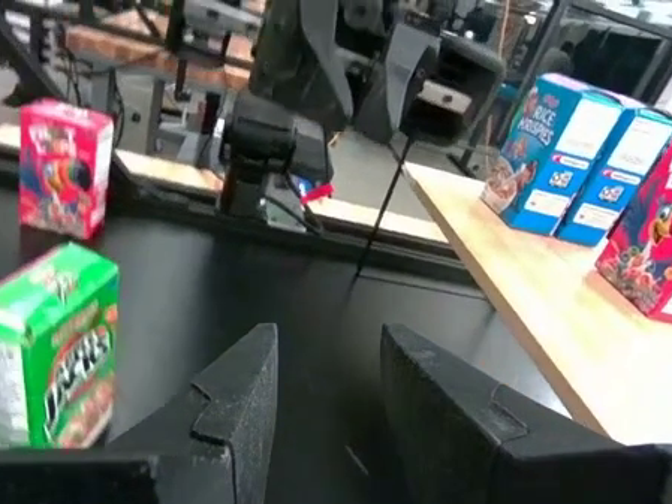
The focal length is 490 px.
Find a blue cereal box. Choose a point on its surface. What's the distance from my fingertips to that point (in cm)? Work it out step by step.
Where the fingertips would meet: pixel (340, 347), depth ≈ 10.9 cm
Blue cereal box: pixel (567, 118), depth ≈ 38.3 cm
Ahead = object depth − fingertip depth = 38.3 − 10.9 = 27.4 cm
Right of the fingertips ≈ 20.7 cm
Down from the fingertips ≈ -13.4 cm
Total distance = √(ahead² + right² + down²) = √(27.4² + 20.7² + (-13.4)²) = 36.9 cm
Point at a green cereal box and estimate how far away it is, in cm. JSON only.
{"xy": [35, 328], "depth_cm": 21.5}
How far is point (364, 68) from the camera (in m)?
0.263
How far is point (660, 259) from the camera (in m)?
0.340
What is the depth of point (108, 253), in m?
0.498
